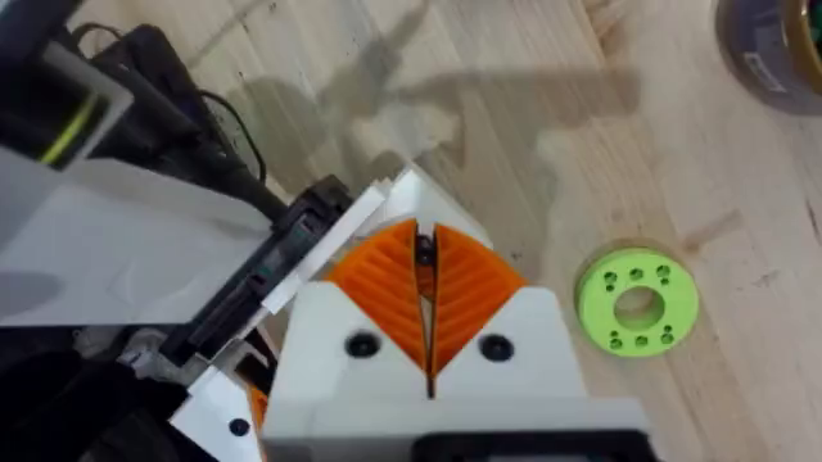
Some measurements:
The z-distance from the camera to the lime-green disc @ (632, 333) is 37 cm.
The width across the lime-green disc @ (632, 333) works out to 9 cm.
